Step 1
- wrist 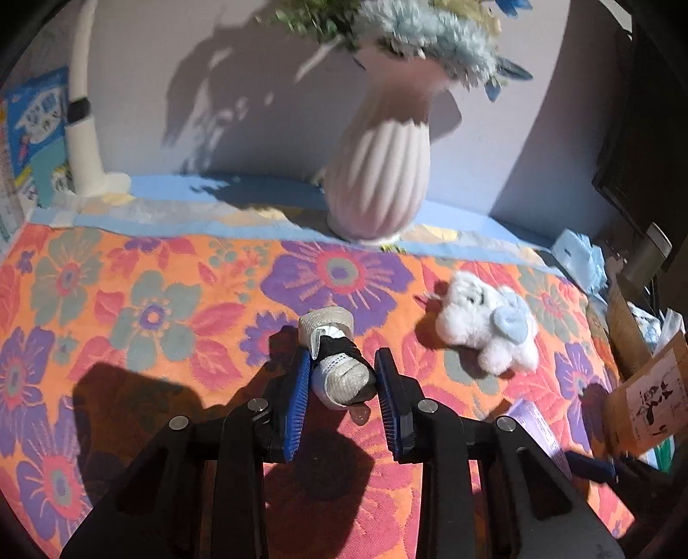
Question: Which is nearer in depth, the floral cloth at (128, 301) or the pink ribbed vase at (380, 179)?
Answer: the floral cloth

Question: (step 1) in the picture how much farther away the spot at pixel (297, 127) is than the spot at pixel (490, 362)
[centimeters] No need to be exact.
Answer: about 13 centimeters

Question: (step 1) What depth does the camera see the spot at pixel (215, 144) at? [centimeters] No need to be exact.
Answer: about 27 centimeters

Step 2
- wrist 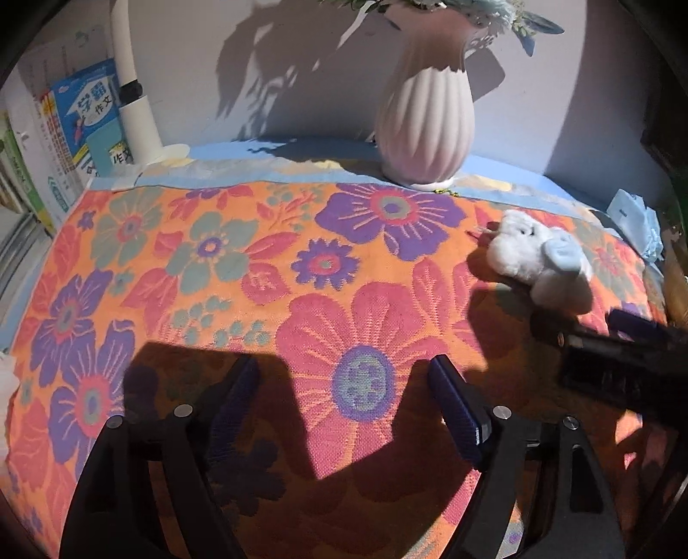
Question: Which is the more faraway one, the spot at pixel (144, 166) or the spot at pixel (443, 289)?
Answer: the spot at pixel (144, 166)

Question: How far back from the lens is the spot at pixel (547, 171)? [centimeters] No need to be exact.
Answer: about 30 centimeters

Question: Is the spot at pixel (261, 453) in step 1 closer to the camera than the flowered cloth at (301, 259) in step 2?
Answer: yes

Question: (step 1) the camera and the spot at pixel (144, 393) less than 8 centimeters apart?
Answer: no

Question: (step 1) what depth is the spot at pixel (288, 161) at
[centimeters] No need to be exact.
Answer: about 31 centimeters

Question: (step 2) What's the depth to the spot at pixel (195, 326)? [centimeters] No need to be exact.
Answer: about 13 centimeters

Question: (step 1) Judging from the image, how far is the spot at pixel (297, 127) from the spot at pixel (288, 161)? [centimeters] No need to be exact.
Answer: about 5 centimeters

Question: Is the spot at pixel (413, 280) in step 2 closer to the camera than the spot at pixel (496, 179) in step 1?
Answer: yes

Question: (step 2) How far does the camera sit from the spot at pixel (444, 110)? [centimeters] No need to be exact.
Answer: about 16 centimeters

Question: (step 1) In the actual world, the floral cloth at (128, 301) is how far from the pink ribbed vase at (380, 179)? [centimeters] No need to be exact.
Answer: about 20 centimeters

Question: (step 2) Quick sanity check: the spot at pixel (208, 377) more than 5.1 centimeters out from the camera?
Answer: yes

